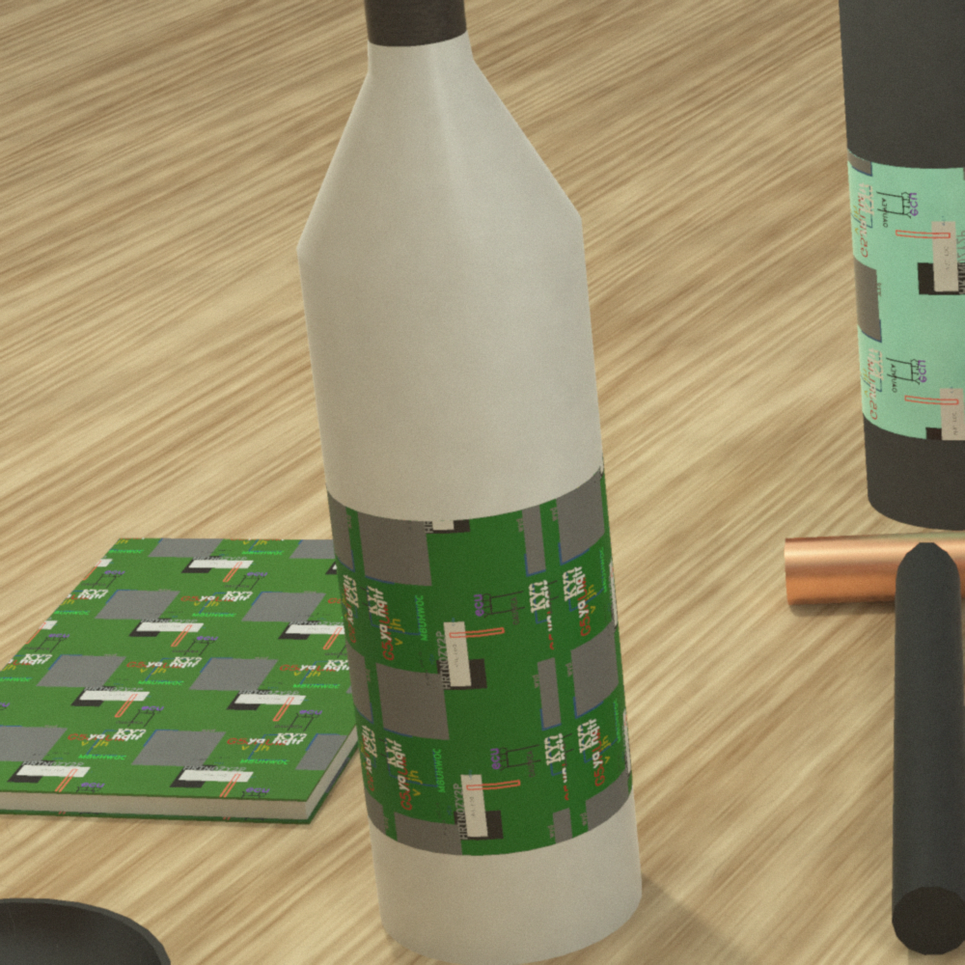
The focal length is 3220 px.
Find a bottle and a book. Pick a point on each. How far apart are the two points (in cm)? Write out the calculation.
Bottle: pixel (469, 511), depth: about 97.6 cm
Book: pixel (184, 687), depth: about 123.3 cm
Offset in the image plane: about 13.0 cm
Depth offset = 123.3 - 97.6 = 25.7 cm
Straight-line distance = sqrt(offset in the image plane^2 + depth offset^2) = sqrt(13.0^2 + 25.7^2) = 28.8 cm
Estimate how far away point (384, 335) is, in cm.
96.0
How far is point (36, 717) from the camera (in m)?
1.22
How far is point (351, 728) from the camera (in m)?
1.19
